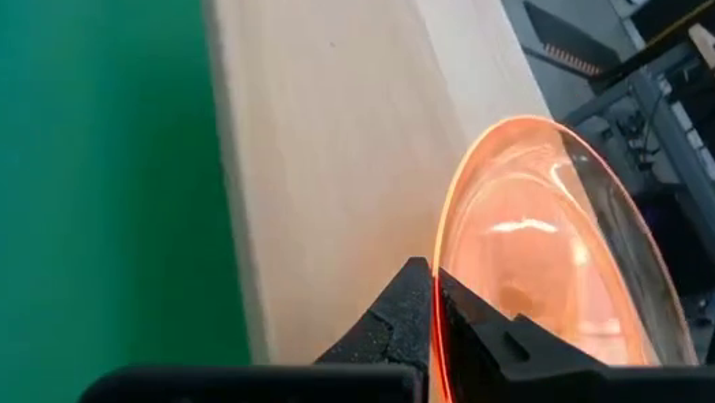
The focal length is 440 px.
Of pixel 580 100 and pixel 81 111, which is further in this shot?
pixel 580 100

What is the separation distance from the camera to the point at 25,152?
0.740ft

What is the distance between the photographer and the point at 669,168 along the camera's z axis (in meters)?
2.073

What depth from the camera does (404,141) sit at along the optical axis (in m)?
0.161

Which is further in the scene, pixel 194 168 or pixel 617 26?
pixel 617 26

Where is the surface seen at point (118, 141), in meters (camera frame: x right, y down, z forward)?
(-0.134, -0.034, 0.253)

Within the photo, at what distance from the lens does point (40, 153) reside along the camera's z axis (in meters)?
0.229

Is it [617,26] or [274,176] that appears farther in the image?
[617,26]

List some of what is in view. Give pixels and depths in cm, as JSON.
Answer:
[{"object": "shelf board", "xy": [339, 127], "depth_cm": 14.5}]

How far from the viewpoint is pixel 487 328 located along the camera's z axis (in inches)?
2.70

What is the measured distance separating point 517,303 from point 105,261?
196mm

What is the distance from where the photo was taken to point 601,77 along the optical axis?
3.058 meters

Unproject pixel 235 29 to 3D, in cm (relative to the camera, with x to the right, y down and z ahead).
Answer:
(-3.8, -5.4, 13.9)

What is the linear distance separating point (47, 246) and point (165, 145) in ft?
0.270

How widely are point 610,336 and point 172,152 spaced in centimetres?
24.4

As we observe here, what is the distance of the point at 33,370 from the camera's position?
19.4cm

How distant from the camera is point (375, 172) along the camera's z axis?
0.146m

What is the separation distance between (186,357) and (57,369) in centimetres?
5.3
